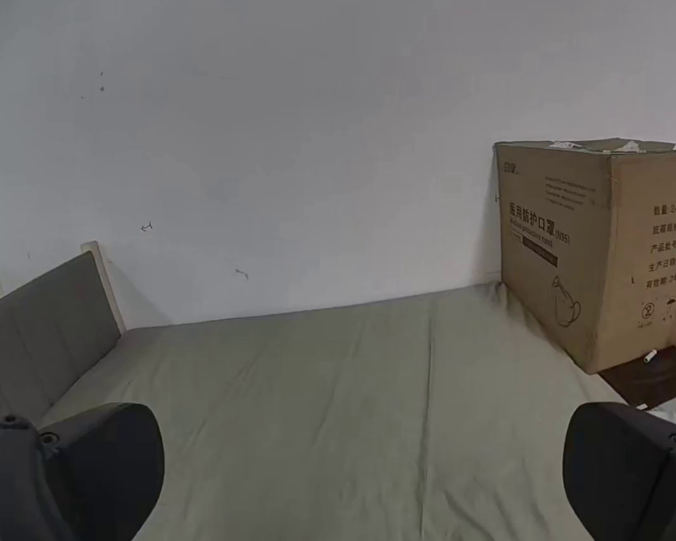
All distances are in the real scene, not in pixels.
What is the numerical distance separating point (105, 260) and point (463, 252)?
4.500 feet

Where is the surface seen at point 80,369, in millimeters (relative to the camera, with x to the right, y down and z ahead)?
(-883, 356, 1017)

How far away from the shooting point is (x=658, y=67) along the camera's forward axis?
3.014ft

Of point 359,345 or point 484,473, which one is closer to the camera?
point 484,473

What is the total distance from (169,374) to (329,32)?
116.7 centimetres

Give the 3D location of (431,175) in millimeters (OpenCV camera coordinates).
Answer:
(310, -312, 1133)

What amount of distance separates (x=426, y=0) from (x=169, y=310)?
1452 millimetres

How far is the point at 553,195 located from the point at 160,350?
4.216 ft

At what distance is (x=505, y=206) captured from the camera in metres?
1.097

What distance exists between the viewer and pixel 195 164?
44.50 inches

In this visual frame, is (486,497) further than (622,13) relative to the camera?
No

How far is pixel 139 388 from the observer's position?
3.028 ft

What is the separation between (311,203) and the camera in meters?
1.172

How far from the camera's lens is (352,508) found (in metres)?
0.520

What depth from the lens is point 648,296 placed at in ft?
1.988

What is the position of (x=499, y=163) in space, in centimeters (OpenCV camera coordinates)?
(54.3, -35.4, 109.1)

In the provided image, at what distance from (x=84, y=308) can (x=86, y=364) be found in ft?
0.654

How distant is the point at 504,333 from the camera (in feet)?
3.035

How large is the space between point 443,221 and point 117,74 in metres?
1.288

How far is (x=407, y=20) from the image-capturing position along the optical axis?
3.119ft

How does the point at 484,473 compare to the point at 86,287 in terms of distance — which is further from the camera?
the point at 86,287
